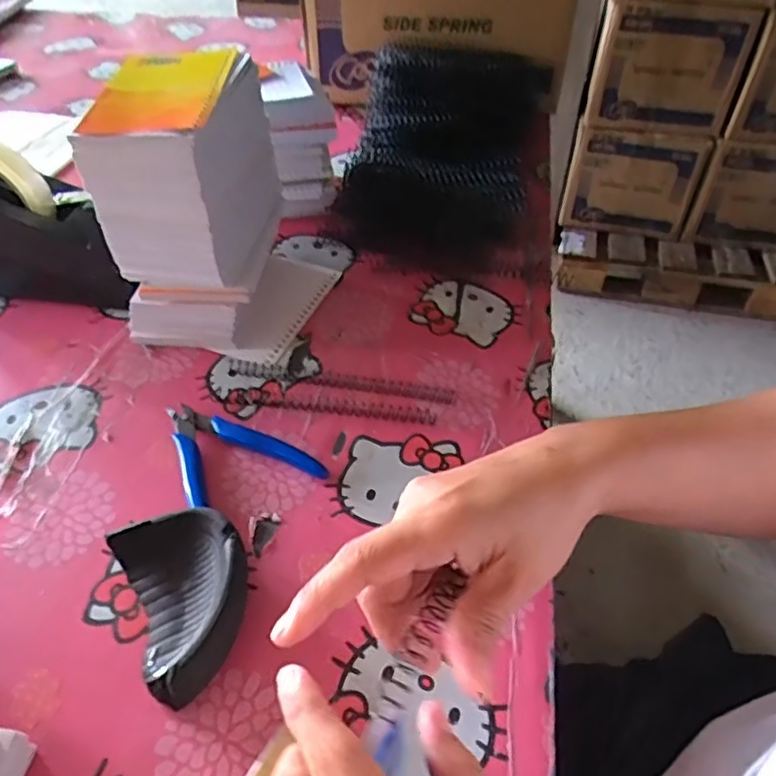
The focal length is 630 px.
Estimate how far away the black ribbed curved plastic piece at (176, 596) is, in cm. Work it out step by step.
Edges: (136, 523), (186, 706)
Real size: about 10.3 cm
Size in the image = sqrt((186 - 136)^2 + (706 - 523)^2) = 190 px
Depth = focal length * real size / size in the image = 630 * 10.3 / 190 = 34.2 cm
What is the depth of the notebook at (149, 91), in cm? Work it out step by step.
Edges: (75, 133), (242, 53)
Real size: about 12.3 cm
Size in the image = sqrt((242 - 75)^2 + (133 - 53)^2) = 185 px
Depth = focal length * real size / size in the image = 630 * 12.3 / 185 = 41.9 cm
